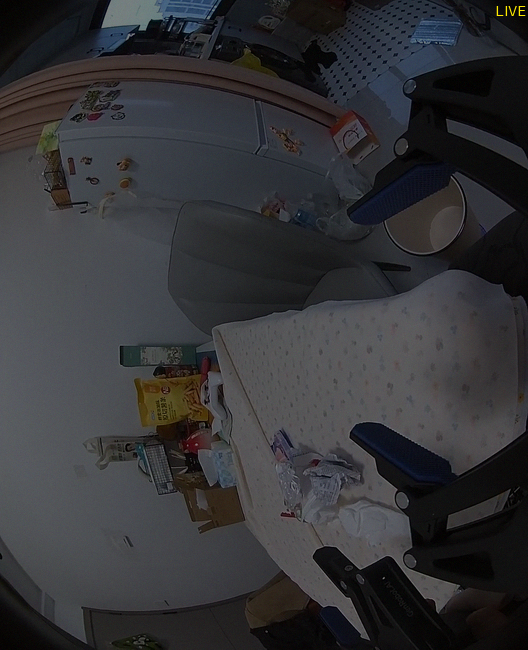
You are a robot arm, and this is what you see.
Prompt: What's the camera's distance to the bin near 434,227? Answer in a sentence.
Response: Along the camera's viewing axis, the bin near 434,227 is 639 mm out.

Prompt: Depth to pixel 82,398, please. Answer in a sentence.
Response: Pixel 82,398 has a depth from the camera of 851 mm.

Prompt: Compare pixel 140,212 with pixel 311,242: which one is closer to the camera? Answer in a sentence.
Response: From the camera's viewpoint, the closer of pixel 140,212 and pixel 311,242 is pixel 311,242.

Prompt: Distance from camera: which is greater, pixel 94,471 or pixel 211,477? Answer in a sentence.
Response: Ranking pixel 94,471 and pixel 211,477 by depth, the farther comes out as pixel 94,471.

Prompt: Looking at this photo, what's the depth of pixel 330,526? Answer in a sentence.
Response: In camera coordinates, pixel 330,526 has a depth of 307 mm.

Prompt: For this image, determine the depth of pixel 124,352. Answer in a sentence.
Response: The distance from the camera to pixel 124,352 is 928 mm.

